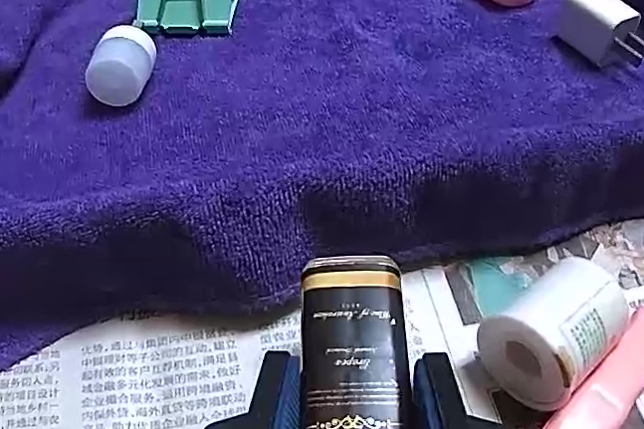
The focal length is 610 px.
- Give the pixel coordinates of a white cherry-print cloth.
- There isn't a white cherry-print cloth in this view.
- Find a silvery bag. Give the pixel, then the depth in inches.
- I can't see the silvery bag here.
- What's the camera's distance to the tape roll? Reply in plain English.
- It's about 5.2 in away.
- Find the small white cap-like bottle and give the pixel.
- (120, 64)
